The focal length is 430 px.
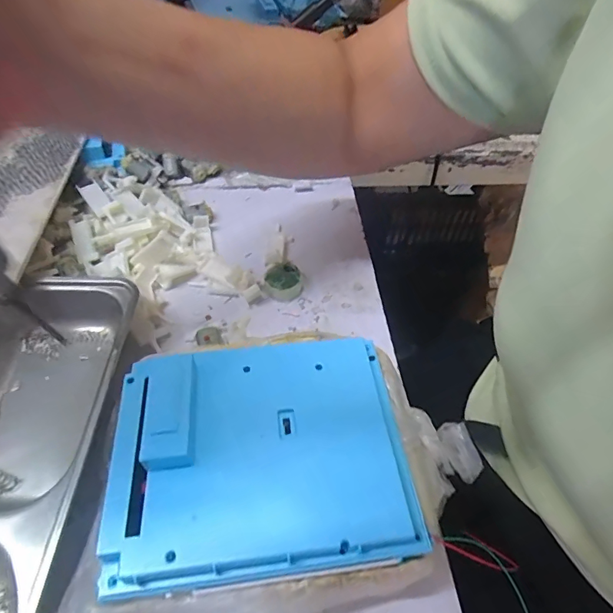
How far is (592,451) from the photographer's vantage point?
205mm

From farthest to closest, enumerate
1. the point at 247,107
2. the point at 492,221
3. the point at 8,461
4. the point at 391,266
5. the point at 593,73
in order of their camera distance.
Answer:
1. the point at 391,266
2. the point at 492,221
3. the point at 8,461
4. the point at 247,107
5. the point at 593,73

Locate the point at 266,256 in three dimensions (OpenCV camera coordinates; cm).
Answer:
(-3.8, -4.7, 41.0)

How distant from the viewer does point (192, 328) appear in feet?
1.164

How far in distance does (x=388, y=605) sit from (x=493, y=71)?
0.958 ft

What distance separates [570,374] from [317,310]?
20.3 cm

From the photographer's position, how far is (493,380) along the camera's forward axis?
1.220ft

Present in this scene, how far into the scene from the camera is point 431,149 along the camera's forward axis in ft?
0.992

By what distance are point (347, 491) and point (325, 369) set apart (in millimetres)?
73

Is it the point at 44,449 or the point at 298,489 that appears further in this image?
the point at 44,449

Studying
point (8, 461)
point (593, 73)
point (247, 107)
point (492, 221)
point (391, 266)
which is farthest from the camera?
point (391, 266)

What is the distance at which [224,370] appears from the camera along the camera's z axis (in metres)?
0.265

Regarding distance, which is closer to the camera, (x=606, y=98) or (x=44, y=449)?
(x=606, y=98)

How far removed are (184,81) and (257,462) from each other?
19.6 centimetres

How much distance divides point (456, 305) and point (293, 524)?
3.054 ft

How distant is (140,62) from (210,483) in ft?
0.666

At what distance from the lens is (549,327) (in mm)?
224

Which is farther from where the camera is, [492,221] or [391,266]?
[391,266]

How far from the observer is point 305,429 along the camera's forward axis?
0.245 meters

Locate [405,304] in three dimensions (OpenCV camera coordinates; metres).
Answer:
(0.250, -0.006, 1.094)

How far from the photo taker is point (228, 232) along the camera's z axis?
0.438 meters

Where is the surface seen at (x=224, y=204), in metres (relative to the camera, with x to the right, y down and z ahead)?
(-0.087, -0.109, 0.460)

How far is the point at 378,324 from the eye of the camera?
1.209 ft
